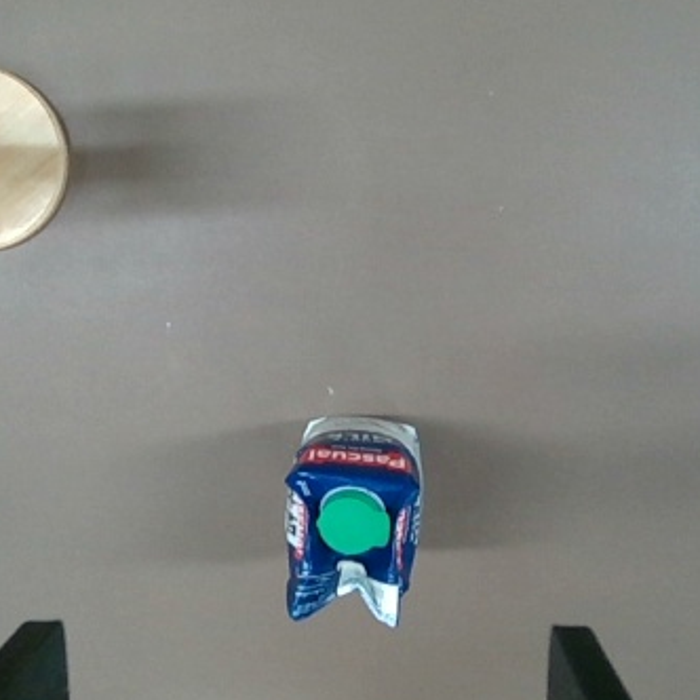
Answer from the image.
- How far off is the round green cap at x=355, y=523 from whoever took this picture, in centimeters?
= 40.0
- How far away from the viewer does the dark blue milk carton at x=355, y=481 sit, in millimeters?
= 406
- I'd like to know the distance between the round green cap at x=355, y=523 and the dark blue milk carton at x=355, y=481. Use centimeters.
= 2.1
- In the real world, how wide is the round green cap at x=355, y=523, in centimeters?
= 3.4
